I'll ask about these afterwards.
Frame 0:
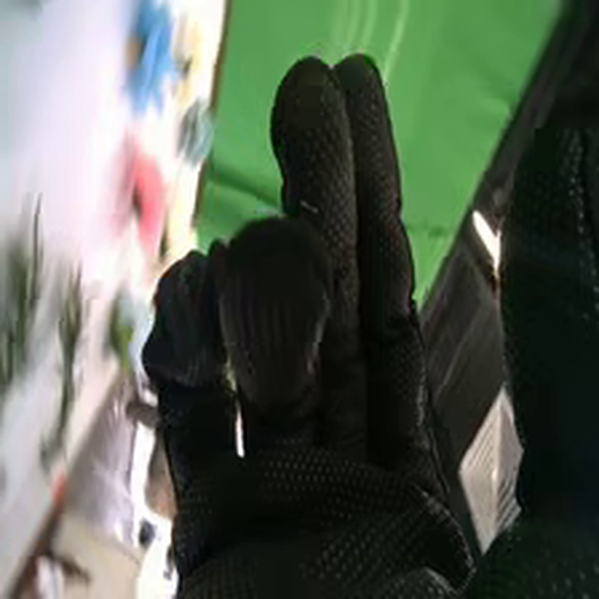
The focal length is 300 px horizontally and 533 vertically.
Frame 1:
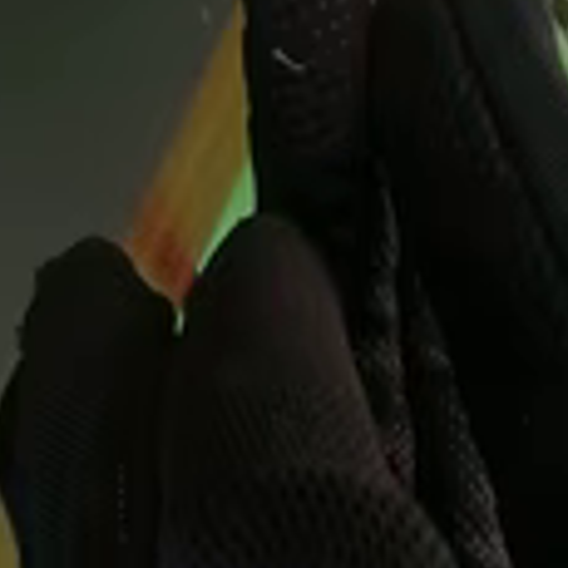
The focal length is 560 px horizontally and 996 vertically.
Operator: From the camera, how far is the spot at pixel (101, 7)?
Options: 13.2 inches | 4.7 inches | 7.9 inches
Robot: 7.9 inches
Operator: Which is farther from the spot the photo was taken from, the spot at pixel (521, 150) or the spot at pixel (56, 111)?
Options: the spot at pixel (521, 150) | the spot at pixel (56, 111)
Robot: the spot at pixel (56, 111)
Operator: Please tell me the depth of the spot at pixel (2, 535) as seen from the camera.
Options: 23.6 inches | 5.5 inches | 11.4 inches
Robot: 11.4 inches
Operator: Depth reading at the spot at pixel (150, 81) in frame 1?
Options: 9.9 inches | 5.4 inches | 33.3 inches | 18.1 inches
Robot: 9.9 inches
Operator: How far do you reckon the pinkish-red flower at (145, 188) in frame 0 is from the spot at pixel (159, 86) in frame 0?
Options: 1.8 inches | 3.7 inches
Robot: 1.8 inches
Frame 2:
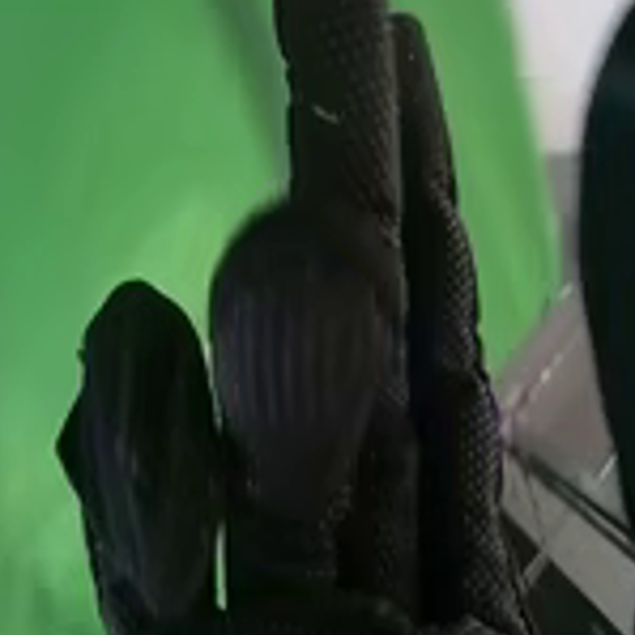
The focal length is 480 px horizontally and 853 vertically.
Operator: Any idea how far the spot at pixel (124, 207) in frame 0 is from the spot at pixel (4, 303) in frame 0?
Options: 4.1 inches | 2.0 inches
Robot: 4.1 inches
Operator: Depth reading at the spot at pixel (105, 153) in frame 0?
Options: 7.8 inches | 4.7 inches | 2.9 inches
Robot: 7.8 inches
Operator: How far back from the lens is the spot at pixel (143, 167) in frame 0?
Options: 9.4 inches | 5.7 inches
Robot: 9.4 inches
